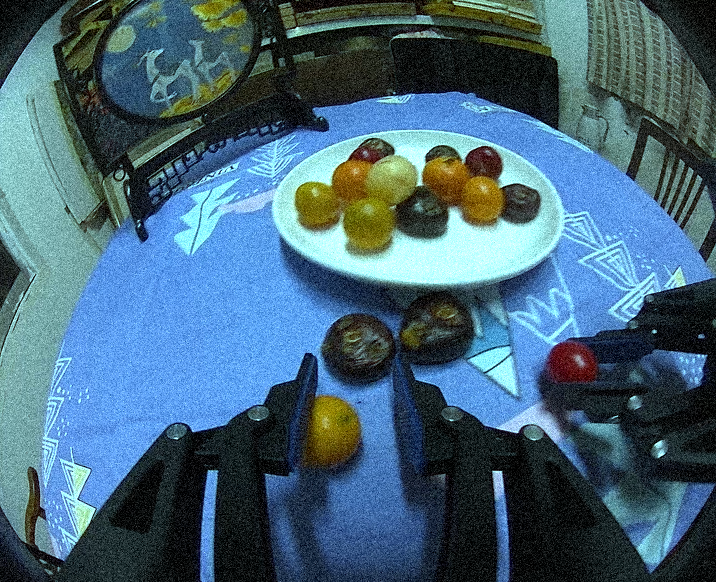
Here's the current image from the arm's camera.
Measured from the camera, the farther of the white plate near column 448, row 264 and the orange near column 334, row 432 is the white plate.
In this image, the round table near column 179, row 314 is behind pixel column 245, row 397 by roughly 55 mm.
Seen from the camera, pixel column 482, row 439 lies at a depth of 63 mm.
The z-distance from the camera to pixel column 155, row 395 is 155 mm.
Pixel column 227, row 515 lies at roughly 40 mm from the camera.
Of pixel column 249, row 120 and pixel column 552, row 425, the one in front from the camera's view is pixel column 552, row 425.
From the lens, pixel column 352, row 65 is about 870 mm away.
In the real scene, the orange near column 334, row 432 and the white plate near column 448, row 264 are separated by 135 mm, point to point.
